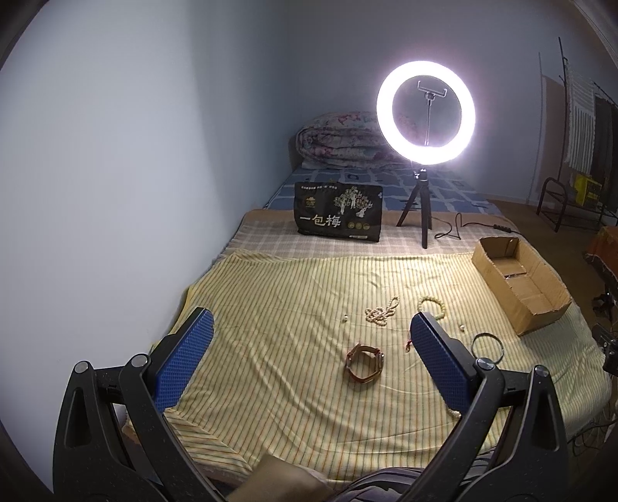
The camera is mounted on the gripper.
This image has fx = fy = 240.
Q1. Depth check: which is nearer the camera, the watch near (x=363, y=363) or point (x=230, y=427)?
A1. point (x=230, y=427)

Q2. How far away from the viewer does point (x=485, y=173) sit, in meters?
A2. roughly 1.582 m

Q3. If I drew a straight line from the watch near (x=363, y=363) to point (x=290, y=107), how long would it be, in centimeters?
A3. roughly 136.5 cm

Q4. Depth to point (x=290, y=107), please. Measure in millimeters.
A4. roughly 1246 mm

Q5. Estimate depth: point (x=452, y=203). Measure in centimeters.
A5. roughly 84.2 cm

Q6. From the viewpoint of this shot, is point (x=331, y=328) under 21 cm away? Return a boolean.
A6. false

